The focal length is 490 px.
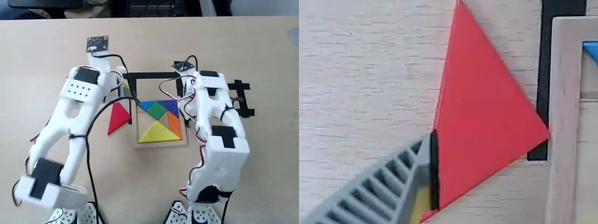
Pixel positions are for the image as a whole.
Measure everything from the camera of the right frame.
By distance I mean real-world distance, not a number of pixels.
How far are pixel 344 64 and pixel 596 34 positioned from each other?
0.340 ft

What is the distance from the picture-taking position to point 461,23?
7.61 inches

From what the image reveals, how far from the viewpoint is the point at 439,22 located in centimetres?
19.5

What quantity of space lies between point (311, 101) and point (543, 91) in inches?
3.80

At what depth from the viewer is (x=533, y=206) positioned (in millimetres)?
217

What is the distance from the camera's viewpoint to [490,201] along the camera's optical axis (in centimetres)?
21.6

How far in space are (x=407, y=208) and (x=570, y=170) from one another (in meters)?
0.125

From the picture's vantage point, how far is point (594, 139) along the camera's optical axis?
8.29 inches

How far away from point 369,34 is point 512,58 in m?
0.059

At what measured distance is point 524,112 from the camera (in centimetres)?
20.4

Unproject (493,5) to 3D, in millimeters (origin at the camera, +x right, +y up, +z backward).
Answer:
(18, 43, -194)

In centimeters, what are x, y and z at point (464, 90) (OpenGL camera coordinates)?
(0.7, 0.9, -20.1)

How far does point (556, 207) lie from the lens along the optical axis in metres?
0.215

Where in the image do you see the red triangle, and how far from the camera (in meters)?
(480, 108), 0.203 meters

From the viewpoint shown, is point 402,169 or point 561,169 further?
point 561,169

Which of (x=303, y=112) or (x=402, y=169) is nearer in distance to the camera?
(x=402, y=169)

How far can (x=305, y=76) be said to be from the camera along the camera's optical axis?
0.199m
